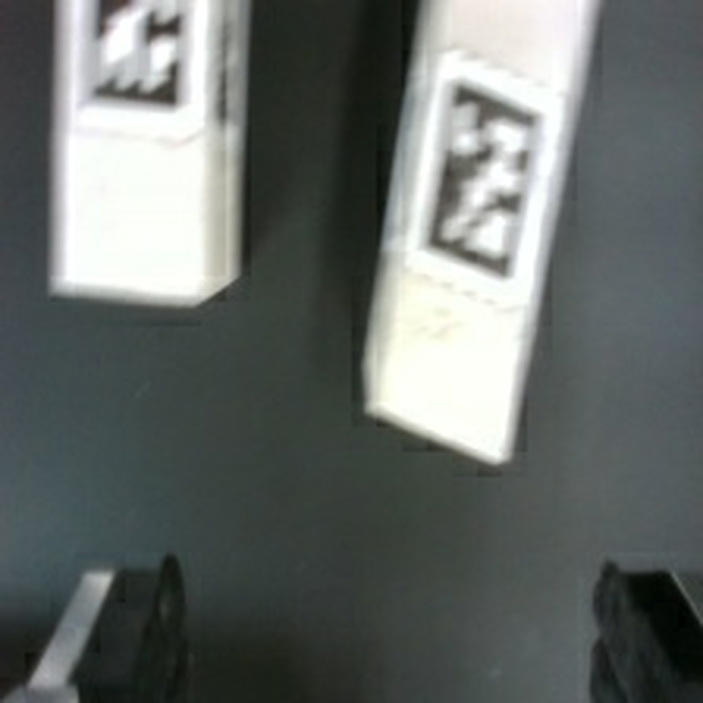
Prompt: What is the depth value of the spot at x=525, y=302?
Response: About 10.6 centimetres.

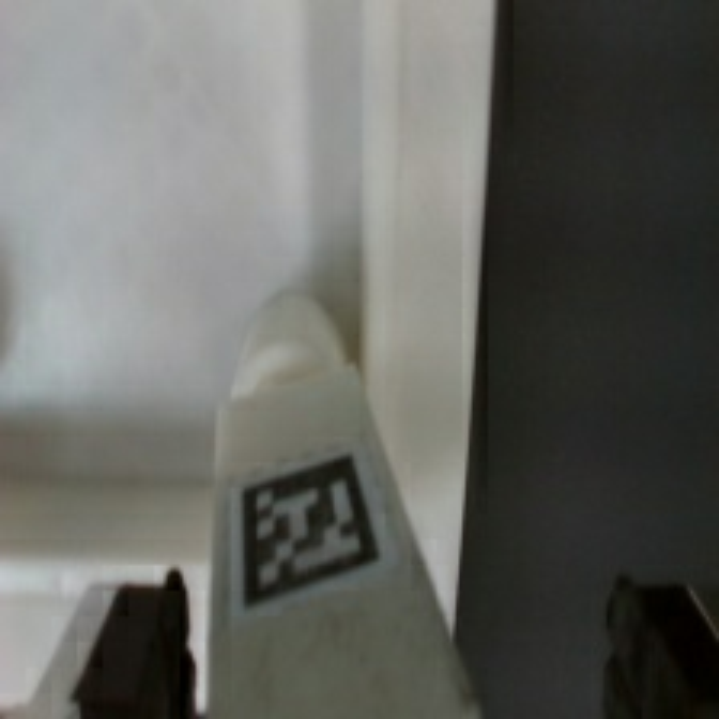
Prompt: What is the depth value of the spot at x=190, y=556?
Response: About 13.2 centimetres.

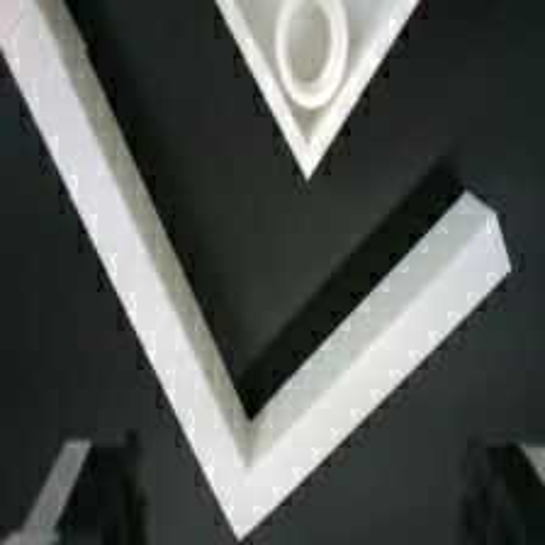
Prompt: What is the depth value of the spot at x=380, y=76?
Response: About 20.6 centimetres.

